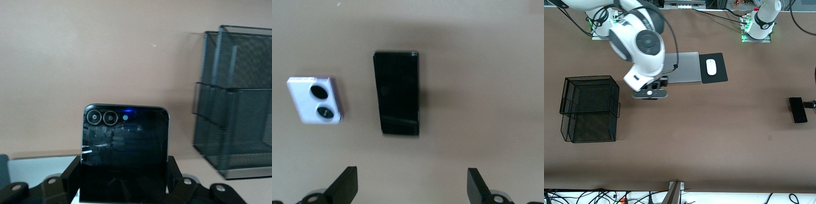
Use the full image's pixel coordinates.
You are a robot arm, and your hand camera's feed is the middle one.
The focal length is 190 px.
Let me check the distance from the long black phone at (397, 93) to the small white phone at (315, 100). 0.146 m
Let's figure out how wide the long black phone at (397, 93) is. 0.071 m
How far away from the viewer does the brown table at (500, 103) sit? 0.323 m
